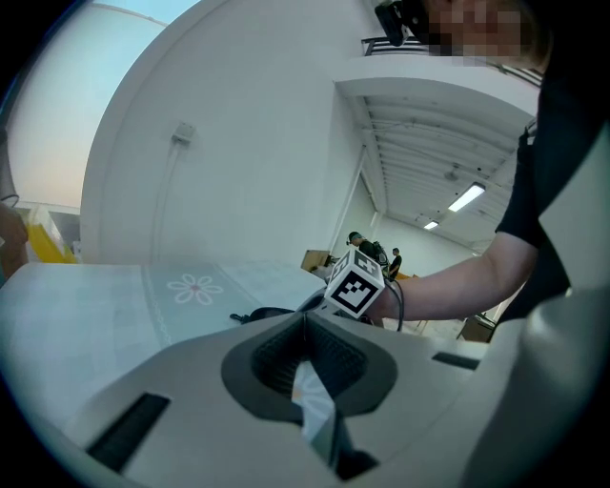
- Tell me how far into the scene pixel (x=393, y=225) sits, measured from the camera.
[1] 172.7 inches
[2] 317.0 inches
[3] 581.8 inches
- [1]
- What is the distance between the camera and pixel (x=316, y=170)?
[1] 47.1 inches
[2] 25.3 inches
[3] 13.6 inches
- [1]
- What is the depth value of pixel (x=377, y=184)?
[1] 184.4 inches
[2] 115.4 inches
- [2]
- I want the one farther from the camera, pixel (x=311, y=160) or pixel (x=435, y=199).
[1] pixel (x=435, y=199)
[2] pixel (x=311, y=160)
- [1]
- Give me the depth of pixel (x=283, y=278).
[1] 24.7 inches
[2] 40.4 inches
[3] 66.0 inches
- [1]
- Let me know the depth of pixel (x=210, y=214).
[1] 42.0 inches
[2] 25.4 inches
- [2]
- Distance, pixel (x=283, y=278) to pixel (x=210, y=214)?
[1] 19.3 inches
[2] 11.7 inches
- [1]
- What is the true 3D distance from pixel (x=435, y=199) to pixel (x=393, y=225)?
[1] 77.6 inches
[2] 22.3 inches
[3] 12.0 inches
[4] 41.6 inches
- [1]
